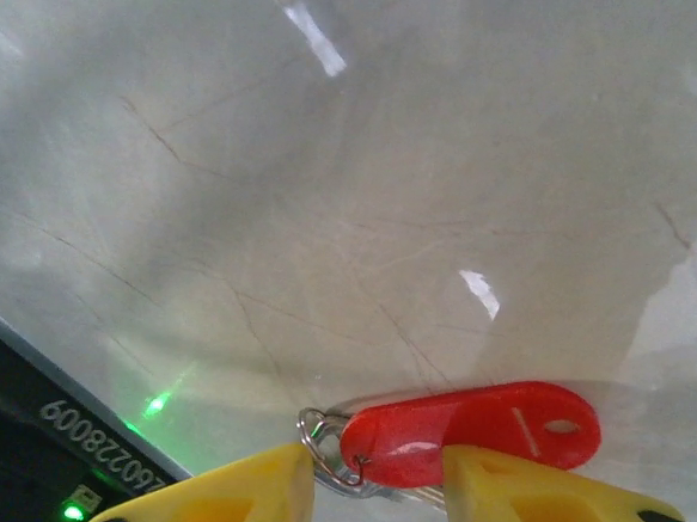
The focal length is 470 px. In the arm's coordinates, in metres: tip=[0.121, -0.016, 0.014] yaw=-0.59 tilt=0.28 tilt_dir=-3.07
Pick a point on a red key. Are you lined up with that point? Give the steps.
Red key: pixel (472, 430)
Going straight down, the gripper lands at: (382, 456)
Offset right in the picture: about 0.016 m
Offset up in the picture: about 0.013 m
Picture right, in the arm's axes = (cos(yaw), sin(yaw)) = (cos(-0.59), sin(-0.59)) = (0.831, -0.556)
Picture up, in the arm's axes = (-sin(yaw), cos(yaw)) = (0.556, 0.831)
Move = offset right * picture right + offset up * picture up = 0.016 * (0.831, -0.556) + 0.013 * (0.556, 0.831) = (0.021, 0.002) m
Target = tip + move = (0.121, -0.016) + (0.021, 0.002) = (0.142, -0.014) m
Length of the move = sqrt(0.021^2 + 0.002^2) = 0.021 m
Lined up (within 0.02 m)? 0.021 >= 0.02, so no
